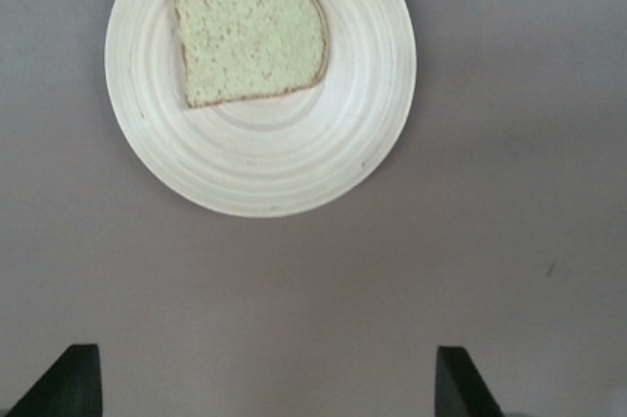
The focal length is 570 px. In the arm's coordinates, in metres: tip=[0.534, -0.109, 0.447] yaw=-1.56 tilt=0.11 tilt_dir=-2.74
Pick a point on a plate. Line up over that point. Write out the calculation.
Plate: at (275, 157)
Going straight down, the gripper lands at: (276, 145)
Error right in the picture ≈ -0.002 m
Error up in the picture ≈ -0.012 m
Picture right, in the arm's axes = (cos(yaw), sin(yaw)) = (cos(-1.56), sin(-1.56)) = (0.011, -1.000)
Picture up, in the arm's axes = (-sin(yaw), cos(yaw)) = (1.000, 0.011)
Move = error right × picture right + error up × picture up = -0.002 × (0.011, -1.000) + (-0.012) × (1.000, 0.011) = (-0.012, 0.002) m
New position = tip + move = (0.534, -0.109) + (-0.012, 0.002) = (0.522, -0.107) m
Distance to move = √((-0.012)² + 0.002²) = 0.012 m
Already lined up (within 0.02 m)? 0.012 < 0.02, so yes
